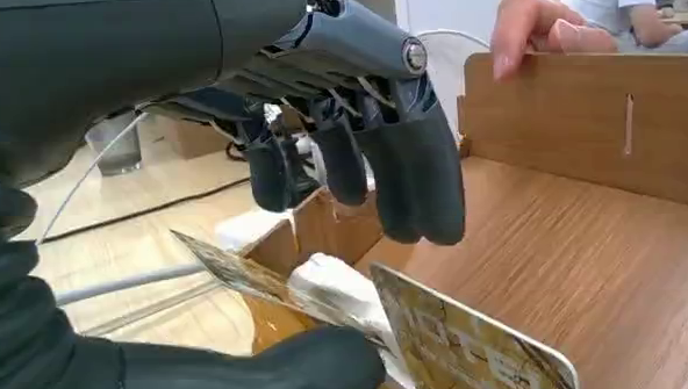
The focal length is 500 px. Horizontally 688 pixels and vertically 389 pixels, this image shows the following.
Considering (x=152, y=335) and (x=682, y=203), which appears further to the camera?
(x=152, y=335)

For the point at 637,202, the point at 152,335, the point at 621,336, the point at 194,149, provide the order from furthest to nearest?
the point at 194,149, the point at 152,335, the point at 637,202, the point at 621,336

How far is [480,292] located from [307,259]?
0.285 feet

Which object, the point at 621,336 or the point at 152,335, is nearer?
the point at 621,336

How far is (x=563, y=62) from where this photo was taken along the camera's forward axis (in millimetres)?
221

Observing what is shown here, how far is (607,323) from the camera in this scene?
16.8 cm

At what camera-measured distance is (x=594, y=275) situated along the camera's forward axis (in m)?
0.187

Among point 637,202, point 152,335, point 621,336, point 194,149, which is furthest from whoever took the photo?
point 194,149

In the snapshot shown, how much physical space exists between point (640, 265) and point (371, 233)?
0.426 ft

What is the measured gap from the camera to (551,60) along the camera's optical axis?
0.226 metres

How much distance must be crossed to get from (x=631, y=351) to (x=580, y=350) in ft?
0.052

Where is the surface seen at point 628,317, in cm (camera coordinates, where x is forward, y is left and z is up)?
(16.7, -9.9, -4.3)

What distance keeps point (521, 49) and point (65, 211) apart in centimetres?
54.5

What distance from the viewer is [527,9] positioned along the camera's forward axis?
0.236 metres

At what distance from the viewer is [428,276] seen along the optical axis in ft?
0.750

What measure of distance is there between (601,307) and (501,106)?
123mm

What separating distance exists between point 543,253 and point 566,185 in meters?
0.047

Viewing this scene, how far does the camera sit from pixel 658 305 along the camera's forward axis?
0.540ft

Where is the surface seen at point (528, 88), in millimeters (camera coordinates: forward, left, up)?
(242, -93, 53)

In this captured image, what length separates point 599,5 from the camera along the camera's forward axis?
172.9cm

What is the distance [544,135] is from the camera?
243mm

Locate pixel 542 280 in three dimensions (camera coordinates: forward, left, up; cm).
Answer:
(19.6, -8.0, -3.5)
